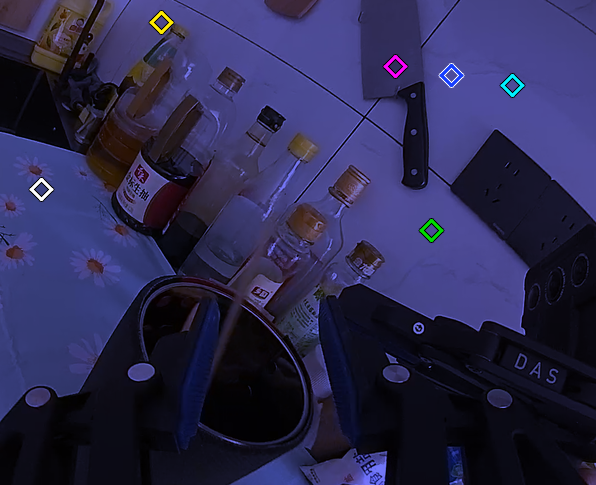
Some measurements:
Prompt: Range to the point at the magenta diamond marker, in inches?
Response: About 15.2 inches.

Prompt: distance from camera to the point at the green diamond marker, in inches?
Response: About 14.9 inches.

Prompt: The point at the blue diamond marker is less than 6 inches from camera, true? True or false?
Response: False.

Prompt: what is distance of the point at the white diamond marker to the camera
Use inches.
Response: About 14.6 inches.

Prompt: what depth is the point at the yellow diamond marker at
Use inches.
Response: About 25.0 inches.

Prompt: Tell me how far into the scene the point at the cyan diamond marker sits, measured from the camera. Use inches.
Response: About 13.0 inches.

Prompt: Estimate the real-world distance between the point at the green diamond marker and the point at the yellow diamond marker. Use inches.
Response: About 27.8 inches.

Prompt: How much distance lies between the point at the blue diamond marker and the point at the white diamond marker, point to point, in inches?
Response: About 21.4 inches.

